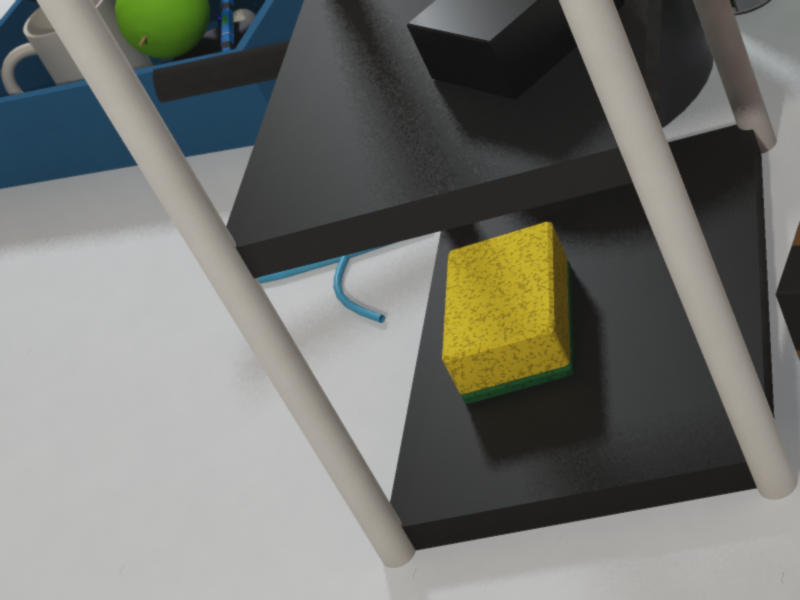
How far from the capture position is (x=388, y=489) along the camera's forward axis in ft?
2.83

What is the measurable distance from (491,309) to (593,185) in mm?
201

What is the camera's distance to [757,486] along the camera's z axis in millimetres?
755

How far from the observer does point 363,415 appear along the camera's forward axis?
3.015ft

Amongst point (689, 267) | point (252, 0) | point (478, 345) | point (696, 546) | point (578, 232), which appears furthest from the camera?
point (252, 0)

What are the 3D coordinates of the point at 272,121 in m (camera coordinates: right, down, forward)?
(-0.060, -0.083, 0.784)

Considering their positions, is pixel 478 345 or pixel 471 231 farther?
pixel 471 231

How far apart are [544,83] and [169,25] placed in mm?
584

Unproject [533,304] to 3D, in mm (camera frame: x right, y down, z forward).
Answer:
(67, 2, 847)

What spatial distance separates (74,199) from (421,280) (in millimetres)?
372

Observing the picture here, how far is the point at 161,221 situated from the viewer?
1.18 metres

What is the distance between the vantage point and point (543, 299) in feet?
2.78

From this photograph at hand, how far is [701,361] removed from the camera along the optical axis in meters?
0.81

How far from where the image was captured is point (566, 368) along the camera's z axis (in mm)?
842

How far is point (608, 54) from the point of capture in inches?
24.23

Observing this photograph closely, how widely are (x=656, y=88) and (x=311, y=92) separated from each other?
174mm

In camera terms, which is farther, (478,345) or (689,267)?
(478,345)

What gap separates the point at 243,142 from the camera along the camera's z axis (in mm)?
1207

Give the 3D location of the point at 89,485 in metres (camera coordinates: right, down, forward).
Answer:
(-0.180, 0.107, 0.973)

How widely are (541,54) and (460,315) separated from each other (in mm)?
192

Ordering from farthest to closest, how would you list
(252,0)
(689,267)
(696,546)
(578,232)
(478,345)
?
(252,0), (578,232), (478,345), (696,546), (689,267)

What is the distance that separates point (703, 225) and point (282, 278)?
0.28m

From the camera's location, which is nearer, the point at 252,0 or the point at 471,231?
the point at 471,231
